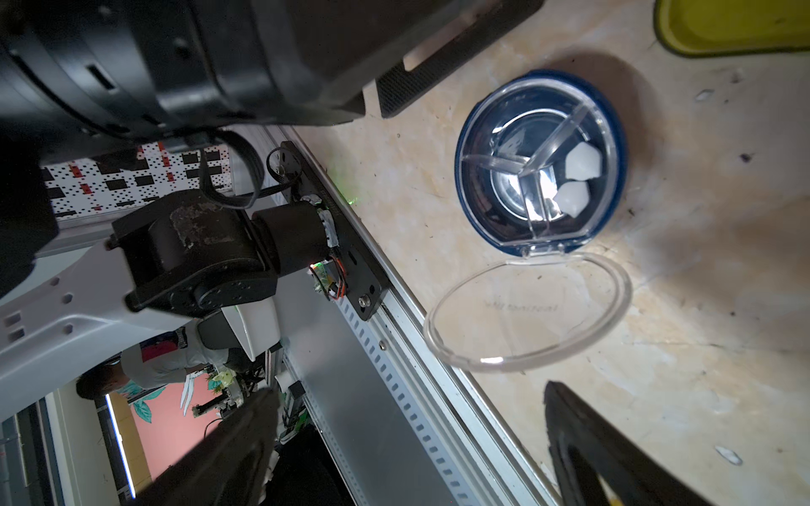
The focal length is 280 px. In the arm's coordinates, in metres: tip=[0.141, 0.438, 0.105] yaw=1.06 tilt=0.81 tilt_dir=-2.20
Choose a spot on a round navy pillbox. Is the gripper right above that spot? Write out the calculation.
Round navy pillbox: pixel (539, 162)
Going straight down, the gripper lands at: (534, 300)
Offset right in the image ≈ -0.002 m
Offset up in the image ≈ 0.070 m
Image right, in the arm's axes = (cos(yaw), sin(yaw)) = (cos(1.06), sin(1.06)) = (0.489, 0.872)
Image up, in the arm's axes = (-sin(yaw), cos(yaw)) = (-0.872, 0.489)
Move = offset right × image right + offset up × image up = -0.002 × (0.489, 0.872) + 0.070 × (-0.872, 0.489) = (-0.062, 0.032) m
Target = tip + move = (0.141, 0.438) + (-0.062, 0.032) = (0.079, 0.470) m
Distance to move = √((-0.062)² + 0.032²) = 0.070 m
Lined up (within 0.02 m)? 0.070 ≥ 0.02, so no
